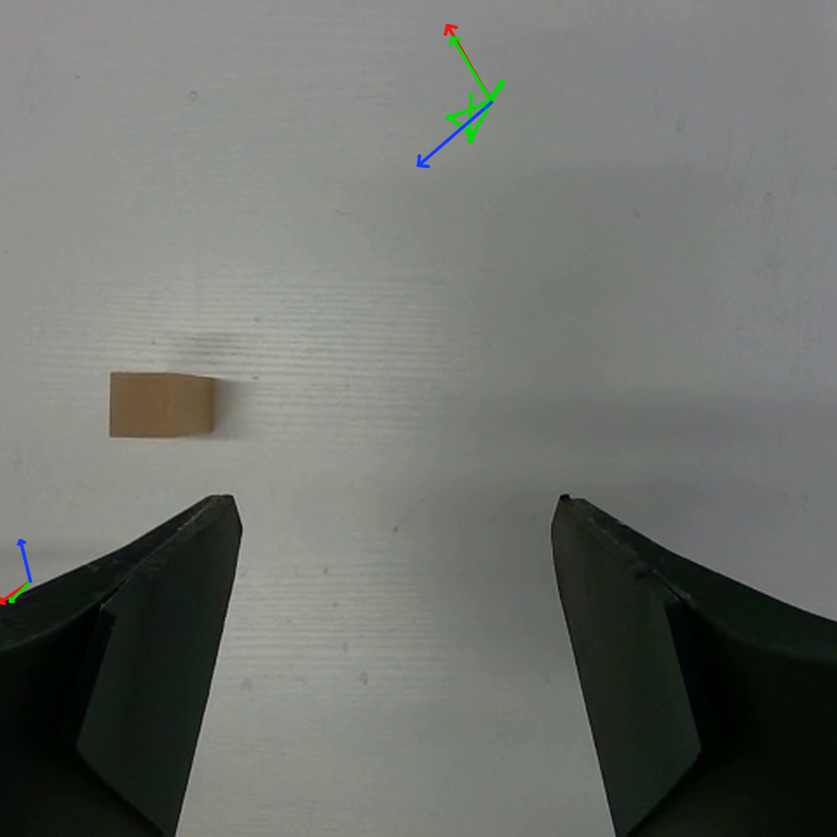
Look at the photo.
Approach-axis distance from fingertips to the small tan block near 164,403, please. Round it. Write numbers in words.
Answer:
Nine centimetres
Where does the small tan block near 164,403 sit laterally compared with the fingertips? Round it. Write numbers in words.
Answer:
Left by nine centimetres
